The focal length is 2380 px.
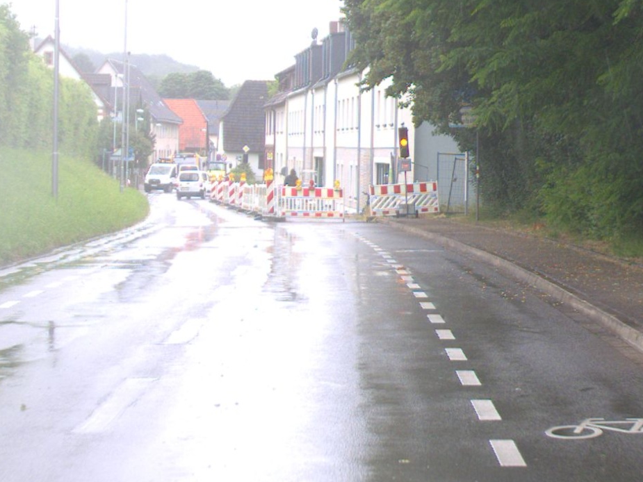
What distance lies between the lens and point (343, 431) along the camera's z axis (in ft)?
42.4

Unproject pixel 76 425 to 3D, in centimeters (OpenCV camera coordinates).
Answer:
(-134, 100, 1305)

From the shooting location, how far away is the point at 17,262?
111 feet

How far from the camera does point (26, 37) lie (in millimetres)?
71106

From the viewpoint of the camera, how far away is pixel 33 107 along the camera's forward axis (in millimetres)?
73657

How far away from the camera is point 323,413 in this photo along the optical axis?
45.3ft

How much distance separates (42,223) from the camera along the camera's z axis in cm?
3836

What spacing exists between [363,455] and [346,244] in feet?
204

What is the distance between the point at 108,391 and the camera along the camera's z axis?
14.7 metres

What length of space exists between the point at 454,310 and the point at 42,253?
50.3 feet

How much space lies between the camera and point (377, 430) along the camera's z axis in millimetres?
12785

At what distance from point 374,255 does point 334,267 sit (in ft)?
5.40

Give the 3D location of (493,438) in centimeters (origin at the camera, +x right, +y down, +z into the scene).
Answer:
(91, 104, 1261)

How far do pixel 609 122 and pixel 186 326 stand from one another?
18552 millimetres

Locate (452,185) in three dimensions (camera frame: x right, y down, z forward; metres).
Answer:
(3.99, -1.69, 72.75)

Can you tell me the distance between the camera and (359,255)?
73.4 meters
